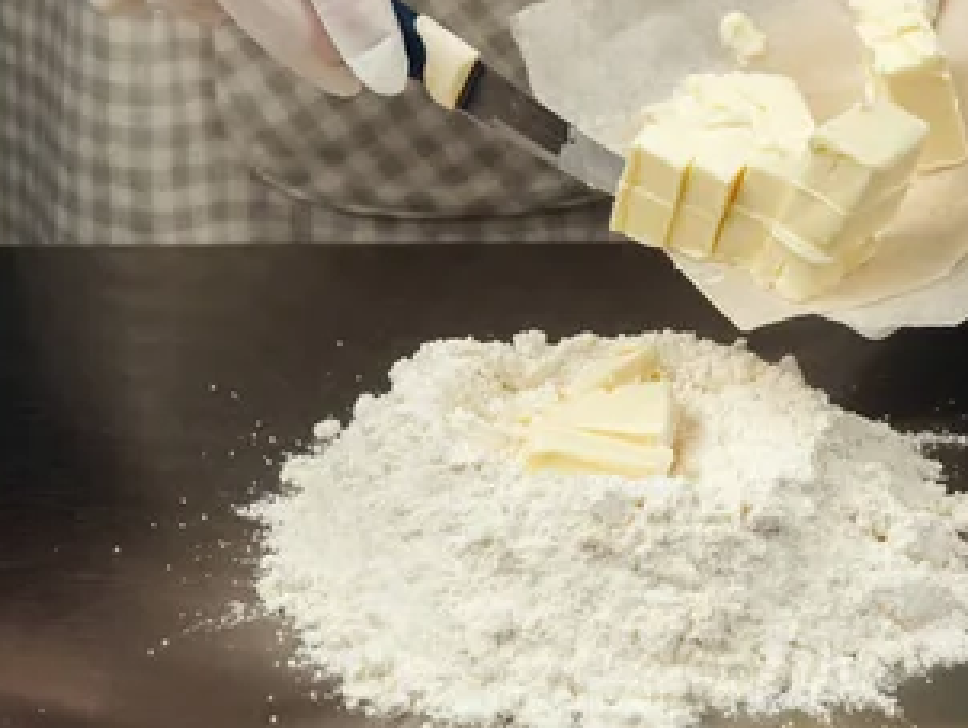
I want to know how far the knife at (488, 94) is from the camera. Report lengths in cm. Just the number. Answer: 138
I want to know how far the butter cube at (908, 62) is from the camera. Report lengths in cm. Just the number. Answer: 138
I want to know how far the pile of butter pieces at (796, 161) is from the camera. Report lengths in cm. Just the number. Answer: 133
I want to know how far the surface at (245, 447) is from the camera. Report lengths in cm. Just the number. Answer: 138
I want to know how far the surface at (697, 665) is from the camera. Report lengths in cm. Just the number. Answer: 126
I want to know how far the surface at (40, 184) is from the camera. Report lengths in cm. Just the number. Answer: 168
